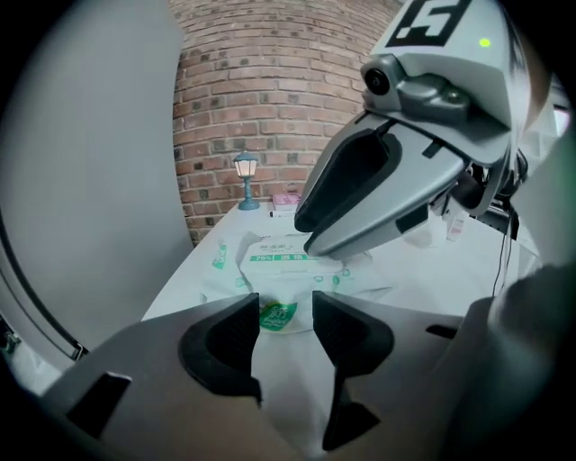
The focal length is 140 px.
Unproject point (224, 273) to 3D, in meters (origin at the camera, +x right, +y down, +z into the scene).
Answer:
(-0.061, 0.043, 0.123)

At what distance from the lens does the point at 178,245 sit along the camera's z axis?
0.397 m

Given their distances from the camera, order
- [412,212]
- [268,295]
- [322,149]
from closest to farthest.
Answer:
[412,212] → [268,295] → [322,149]

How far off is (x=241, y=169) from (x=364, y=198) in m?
0.393

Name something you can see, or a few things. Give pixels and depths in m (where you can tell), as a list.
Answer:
- pack (279, 261): 0.125 m
- brick wall (270, 89)
- lamp (246, 176): 0.399 m

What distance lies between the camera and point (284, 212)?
36.4 centimetres

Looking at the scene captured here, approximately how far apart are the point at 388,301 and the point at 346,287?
0.066 m

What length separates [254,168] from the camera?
0.403 metres

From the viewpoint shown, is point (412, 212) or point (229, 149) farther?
point (229, 149)

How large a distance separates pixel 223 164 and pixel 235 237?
0.423m

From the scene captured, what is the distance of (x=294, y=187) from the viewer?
53.4 cm

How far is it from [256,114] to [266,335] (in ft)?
1.953

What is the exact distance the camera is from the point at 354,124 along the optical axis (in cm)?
10.4

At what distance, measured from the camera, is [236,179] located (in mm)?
487

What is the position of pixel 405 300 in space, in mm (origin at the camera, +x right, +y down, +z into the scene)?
(132, 80, 114)

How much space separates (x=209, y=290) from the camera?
0.107 m

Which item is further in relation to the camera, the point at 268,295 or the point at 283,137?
the point at 283,137

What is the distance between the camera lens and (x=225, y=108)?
371 mm
